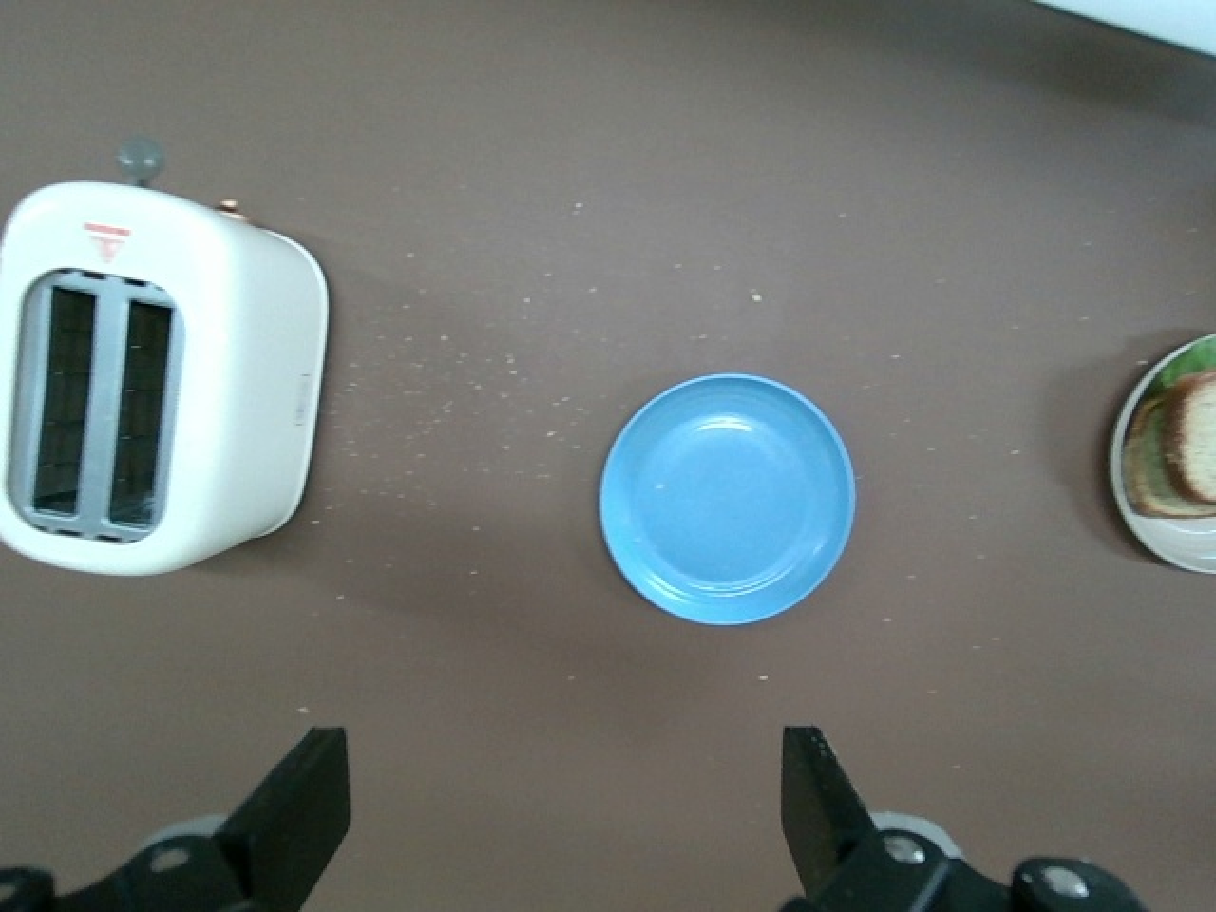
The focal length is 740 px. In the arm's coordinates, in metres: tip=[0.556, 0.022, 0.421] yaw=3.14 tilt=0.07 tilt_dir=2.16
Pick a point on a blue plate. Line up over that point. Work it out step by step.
Blue plate: pixel (728, 494)
Going straight down, the gripper lands at: (582, 466)
Error right in the image ~ 0.116 m
Error up in the image ~ -0.025 m
Image right, in the arm's axes = (cos(yaw), sin(yaw)) = (cos(3.14), sin(3.14)) = (-1.000, 0.002)
Image up, in the arm's axes = (-sin(yaw), cos(yaw)) = (-0.002, -1.000)
Move = error right * image right + error up * image up = 0.116 * (-1.000, 0.002) + (-0.025) * (-0.002, -1.000) = (-0.116, 0.025) m
Goal = tip + move = (0.556, 0.022) + (-0.116, 0.025) = (0.440, 0.047) m
Length of the move = sqrt((-0.116)**2 + 0.025**2) = 0.119 m
Lined up already (within 0.02 m)? 0.119 >= 0.02, so no
